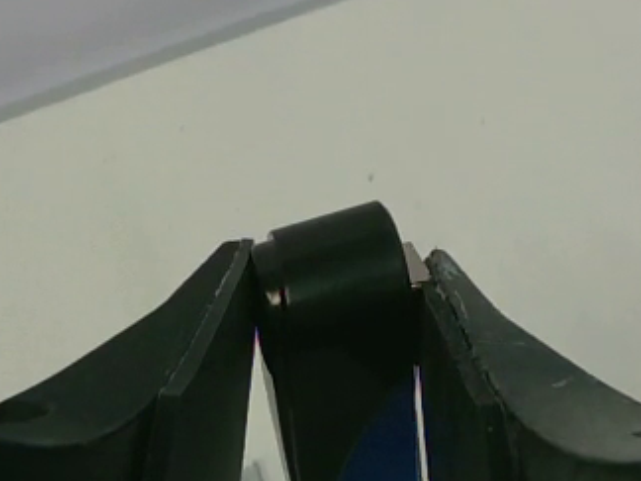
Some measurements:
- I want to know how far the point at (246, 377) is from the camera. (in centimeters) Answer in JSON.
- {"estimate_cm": 13.2}
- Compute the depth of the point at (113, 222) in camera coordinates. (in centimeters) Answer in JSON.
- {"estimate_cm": 46.1}
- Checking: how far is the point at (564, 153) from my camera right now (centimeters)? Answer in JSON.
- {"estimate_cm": 43.9}
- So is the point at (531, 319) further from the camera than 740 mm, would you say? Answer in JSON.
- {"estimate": false}
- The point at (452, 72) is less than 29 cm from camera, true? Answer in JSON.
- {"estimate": false}
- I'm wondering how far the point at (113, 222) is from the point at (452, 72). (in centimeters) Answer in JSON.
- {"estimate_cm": 23.1}
